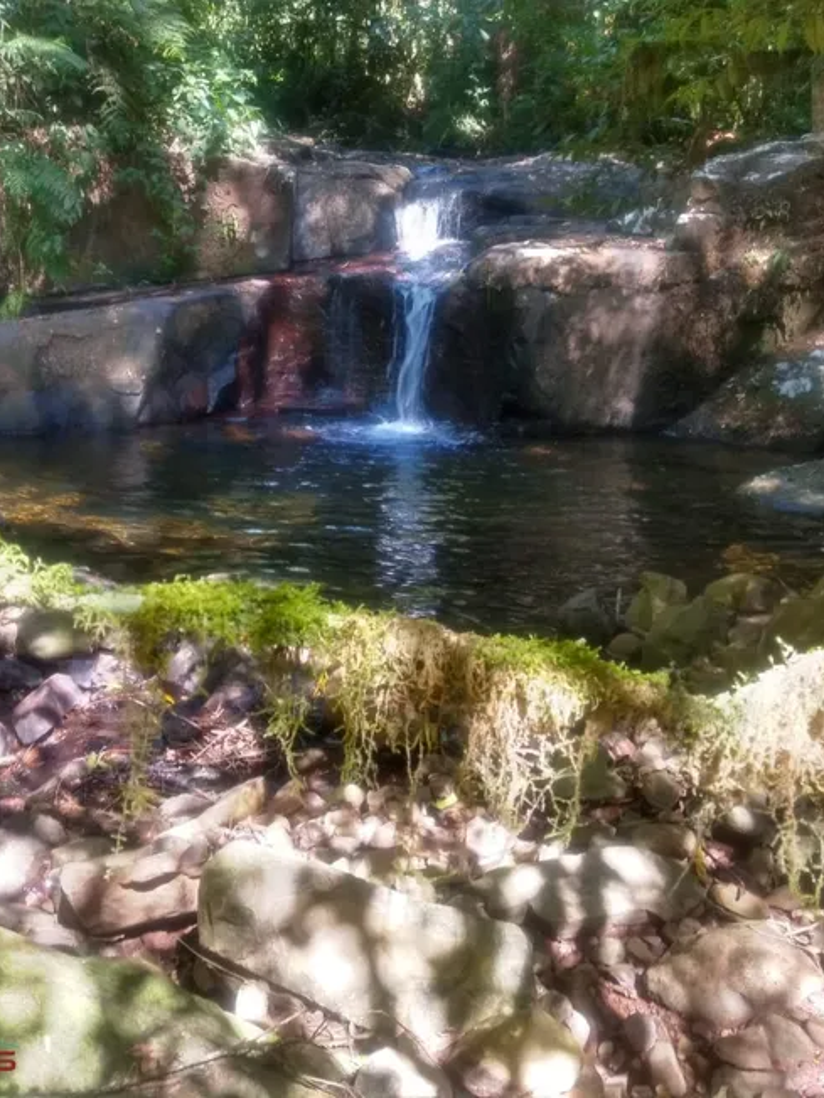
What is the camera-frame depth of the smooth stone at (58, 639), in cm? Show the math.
Edge pixels: (14, 640), (92, 641)
True size across the view ≈ 38.0 cm
Size in pixels = √((92 - 14)² + (641 - 640)²) = 78 px
Focal length ≈ 980 px
Distance from the camera = focal length · true size / size in pixels = 980 · 38.0 / 78 = 477.4 cm
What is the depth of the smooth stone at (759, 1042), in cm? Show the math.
Edge pixels: (724, 1063), (804, 1028)
True size across the view ≈ 21.6 cm
Size in pixels = √((804 - 724)² + (1063 - 1028)²) = 87 px
Distance from the camera = focal length · true size / size in pixels = 980 · 21.6 / 87 = 243.3 cm
